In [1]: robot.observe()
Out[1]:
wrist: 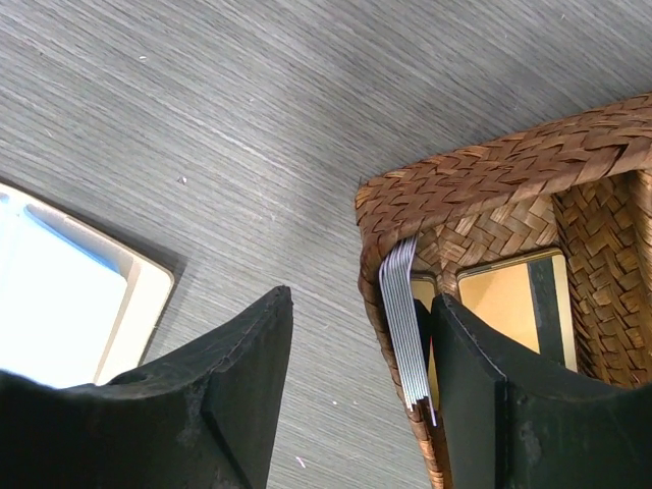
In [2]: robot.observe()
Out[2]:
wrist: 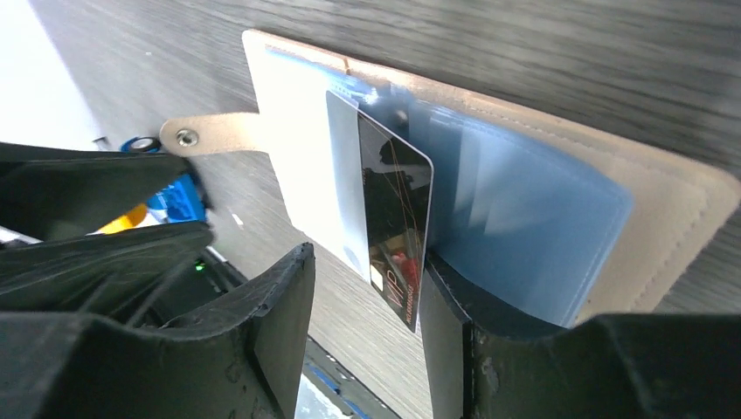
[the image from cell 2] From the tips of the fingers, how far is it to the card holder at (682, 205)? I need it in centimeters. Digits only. 10.0
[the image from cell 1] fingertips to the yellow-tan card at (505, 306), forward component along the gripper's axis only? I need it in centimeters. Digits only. 3.9
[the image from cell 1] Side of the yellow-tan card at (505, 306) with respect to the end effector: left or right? right
